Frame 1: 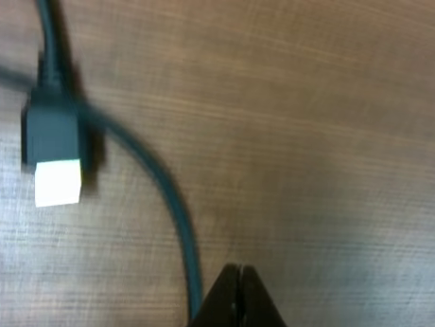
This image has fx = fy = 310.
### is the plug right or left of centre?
Left.

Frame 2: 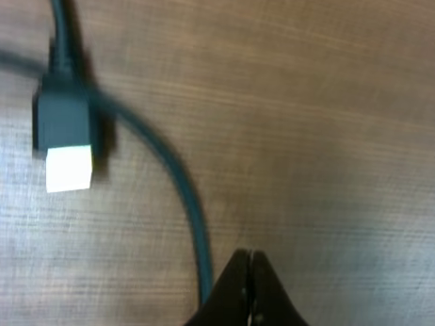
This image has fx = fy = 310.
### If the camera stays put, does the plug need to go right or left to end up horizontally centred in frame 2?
Right.

